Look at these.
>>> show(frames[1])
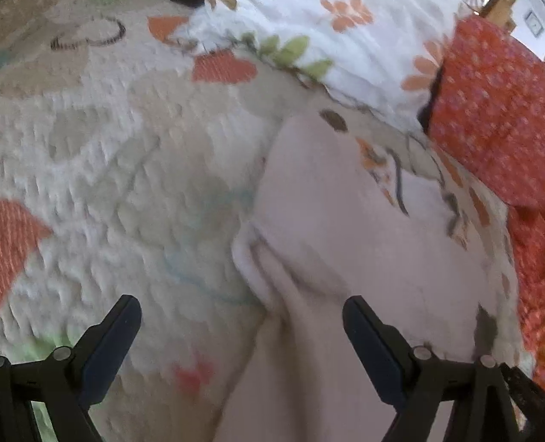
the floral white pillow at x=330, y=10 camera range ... 26.8 cm
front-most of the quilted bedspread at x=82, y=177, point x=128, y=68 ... the quilted bedspread at x=82, y=177
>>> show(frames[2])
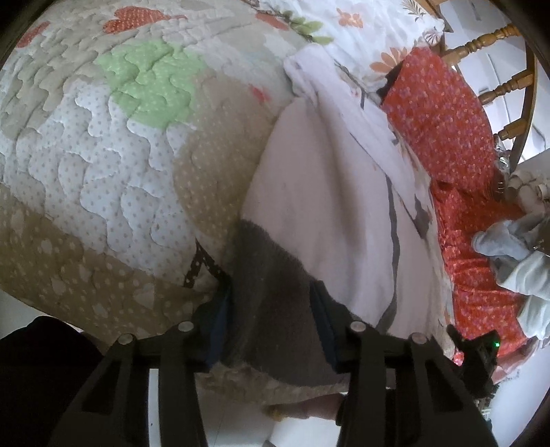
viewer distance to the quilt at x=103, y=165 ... 7.7 cm
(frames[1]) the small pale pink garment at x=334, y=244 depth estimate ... 21.6 cm
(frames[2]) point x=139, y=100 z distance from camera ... 8.8 cm
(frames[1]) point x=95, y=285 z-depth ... 13.6 cm
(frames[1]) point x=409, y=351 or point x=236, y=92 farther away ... point x=236, y=92
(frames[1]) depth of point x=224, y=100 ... 26.0 cm
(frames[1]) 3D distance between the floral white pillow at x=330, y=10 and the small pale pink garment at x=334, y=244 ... 31.2 cm
